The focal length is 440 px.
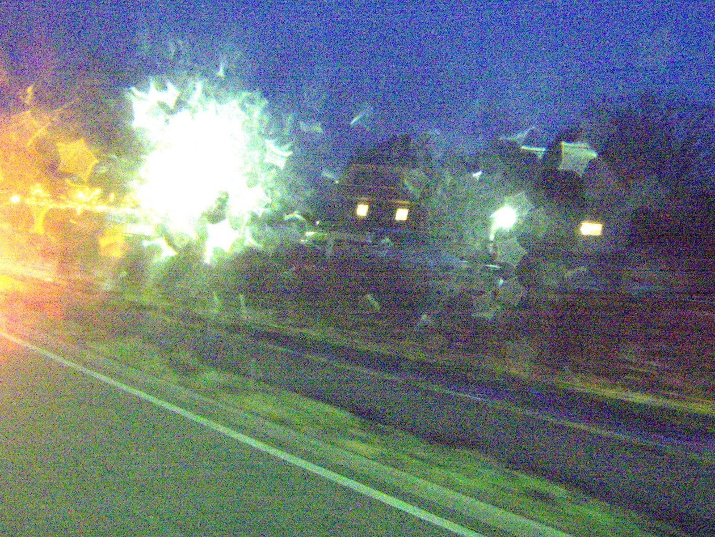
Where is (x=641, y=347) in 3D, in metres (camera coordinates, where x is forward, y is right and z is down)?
(10.70, 6.86, 1.84)

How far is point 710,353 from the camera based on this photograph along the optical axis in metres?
10.4

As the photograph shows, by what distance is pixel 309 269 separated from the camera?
13.1m

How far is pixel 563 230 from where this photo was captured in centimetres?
3088

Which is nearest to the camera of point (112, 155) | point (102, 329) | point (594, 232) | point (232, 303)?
point (102, 329)

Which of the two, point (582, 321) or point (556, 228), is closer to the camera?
point (582, 321)

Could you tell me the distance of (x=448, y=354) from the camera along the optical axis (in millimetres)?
11722

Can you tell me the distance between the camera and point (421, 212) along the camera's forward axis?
129 feet

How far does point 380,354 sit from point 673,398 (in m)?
6.97

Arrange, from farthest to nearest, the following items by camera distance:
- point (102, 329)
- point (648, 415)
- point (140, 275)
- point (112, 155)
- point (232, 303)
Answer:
point (140, 275), point (232, 303), point (112, 155), point (648, 415), point (102, 329)

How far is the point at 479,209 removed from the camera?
67442mm

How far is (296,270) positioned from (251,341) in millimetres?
3751

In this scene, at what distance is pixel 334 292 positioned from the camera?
12.8 meters

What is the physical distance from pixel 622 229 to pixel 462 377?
100 ft

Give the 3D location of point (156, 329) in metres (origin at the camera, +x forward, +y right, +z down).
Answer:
(8.63, -3.97, 1.16)

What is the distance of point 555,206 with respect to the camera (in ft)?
94.2

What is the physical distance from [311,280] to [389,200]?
89.1ft

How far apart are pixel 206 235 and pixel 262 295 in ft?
15.5

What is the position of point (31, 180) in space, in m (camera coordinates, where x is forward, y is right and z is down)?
(33.90, -25.20, -6.58)

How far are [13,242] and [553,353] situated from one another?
60.1 ft

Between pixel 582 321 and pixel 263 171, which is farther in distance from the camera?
pixel 263 171

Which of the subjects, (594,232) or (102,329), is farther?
(594,232)

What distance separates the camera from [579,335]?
36.4 ft
